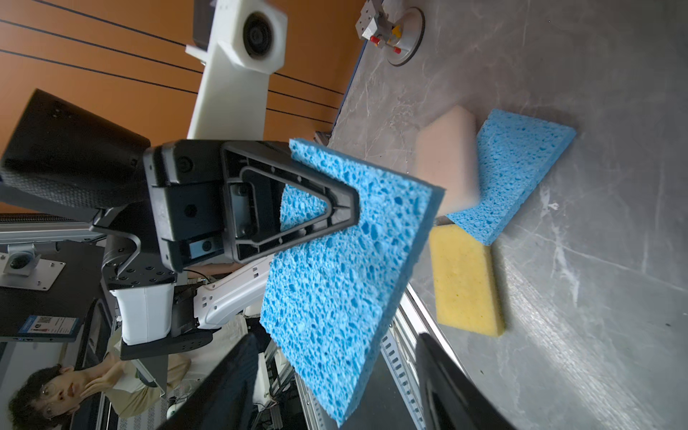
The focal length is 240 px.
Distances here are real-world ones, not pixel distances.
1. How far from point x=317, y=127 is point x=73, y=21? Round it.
43 centimetres
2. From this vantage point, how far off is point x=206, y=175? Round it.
13 centimetres
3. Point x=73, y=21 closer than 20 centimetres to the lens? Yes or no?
No
